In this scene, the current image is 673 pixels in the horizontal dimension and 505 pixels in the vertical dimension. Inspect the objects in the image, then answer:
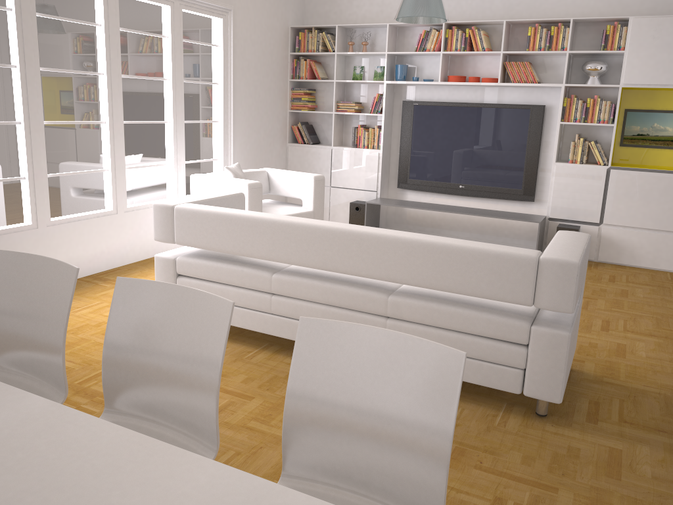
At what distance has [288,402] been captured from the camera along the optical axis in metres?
1.62

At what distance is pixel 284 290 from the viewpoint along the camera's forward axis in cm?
347

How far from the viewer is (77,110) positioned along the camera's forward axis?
4.79 metres

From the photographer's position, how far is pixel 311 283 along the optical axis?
338cm

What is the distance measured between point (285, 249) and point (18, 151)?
2415 millimetres

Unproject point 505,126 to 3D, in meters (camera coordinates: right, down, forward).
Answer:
(1.91, -1.29, 6.61)

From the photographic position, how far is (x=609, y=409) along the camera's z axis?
3.09 meters

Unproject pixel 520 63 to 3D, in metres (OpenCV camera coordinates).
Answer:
(1.97, -1.90, 6.26)

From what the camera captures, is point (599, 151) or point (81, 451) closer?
point (81, 451)

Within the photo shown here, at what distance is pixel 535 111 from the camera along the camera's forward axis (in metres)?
6.43

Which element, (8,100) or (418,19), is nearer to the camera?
(8,100)

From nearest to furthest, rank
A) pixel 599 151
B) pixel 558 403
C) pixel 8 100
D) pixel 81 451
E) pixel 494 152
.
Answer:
pixel 81 451
pixel 558 403
pixel 8 100
pixel 599 151
pixel 494 152

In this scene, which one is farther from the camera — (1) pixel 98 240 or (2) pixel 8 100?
(1) pixel 98 240

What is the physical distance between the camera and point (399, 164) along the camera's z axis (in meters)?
7.25

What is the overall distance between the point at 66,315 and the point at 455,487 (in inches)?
65.1

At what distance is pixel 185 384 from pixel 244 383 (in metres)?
1.45

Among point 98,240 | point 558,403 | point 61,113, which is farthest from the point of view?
point 98,240

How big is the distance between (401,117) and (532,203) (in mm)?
1894

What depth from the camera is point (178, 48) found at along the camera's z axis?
5659mm

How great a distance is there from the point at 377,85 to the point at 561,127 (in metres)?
2.27

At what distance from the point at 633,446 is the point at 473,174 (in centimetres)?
448

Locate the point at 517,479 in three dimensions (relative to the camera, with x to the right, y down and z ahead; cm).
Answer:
(77, 101, 246)

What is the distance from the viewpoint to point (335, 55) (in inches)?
282
